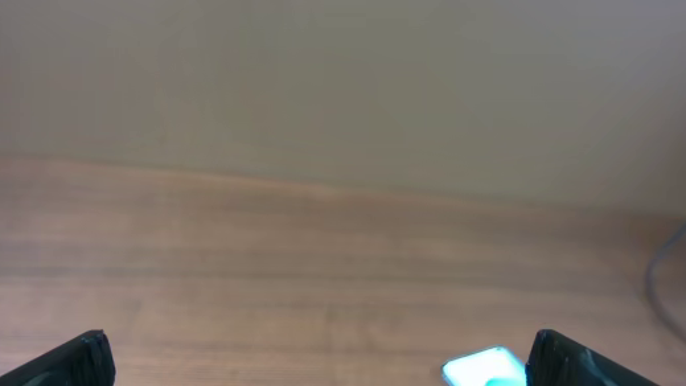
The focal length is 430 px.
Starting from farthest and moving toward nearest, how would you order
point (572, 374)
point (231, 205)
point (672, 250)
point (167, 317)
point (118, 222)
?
point (672, 250)
point (231, 205)
point (118, 222)
point (167, 317)
point (572, 374)

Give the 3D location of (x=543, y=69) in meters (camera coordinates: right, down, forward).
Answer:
(0.285, -0.175, 0.622)

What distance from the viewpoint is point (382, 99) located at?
60.8cm

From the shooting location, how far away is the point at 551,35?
0.600 meters

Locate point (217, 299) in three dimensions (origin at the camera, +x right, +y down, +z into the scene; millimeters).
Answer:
(-114, 97, 382)

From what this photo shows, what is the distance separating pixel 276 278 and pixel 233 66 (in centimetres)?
29.3

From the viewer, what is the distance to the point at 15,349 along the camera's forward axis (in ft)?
0.969

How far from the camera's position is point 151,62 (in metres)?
0.540

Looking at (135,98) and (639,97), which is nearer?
(135,98)

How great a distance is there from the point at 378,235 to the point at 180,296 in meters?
0.251

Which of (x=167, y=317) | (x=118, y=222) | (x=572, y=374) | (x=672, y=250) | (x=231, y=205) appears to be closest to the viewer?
(x=572, y=374)

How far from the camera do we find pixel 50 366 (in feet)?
0.234

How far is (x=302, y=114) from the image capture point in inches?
23.60

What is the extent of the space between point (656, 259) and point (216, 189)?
62.0 cm

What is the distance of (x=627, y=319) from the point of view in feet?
1.537

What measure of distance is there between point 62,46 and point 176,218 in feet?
0.859

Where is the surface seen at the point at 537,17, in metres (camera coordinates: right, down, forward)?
(0.260, -0.235, 0.587)

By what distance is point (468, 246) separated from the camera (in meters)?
0.552

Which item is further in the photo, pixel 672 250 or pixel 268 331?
pixel 672 250

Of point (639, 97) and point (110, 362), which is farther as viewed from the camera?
point (639, 97)

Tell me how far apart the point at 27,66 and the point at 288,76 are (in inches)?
12.92

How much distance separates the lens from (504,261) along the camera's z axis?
0.536 m

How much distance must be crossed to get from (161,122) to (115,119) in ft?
0.198
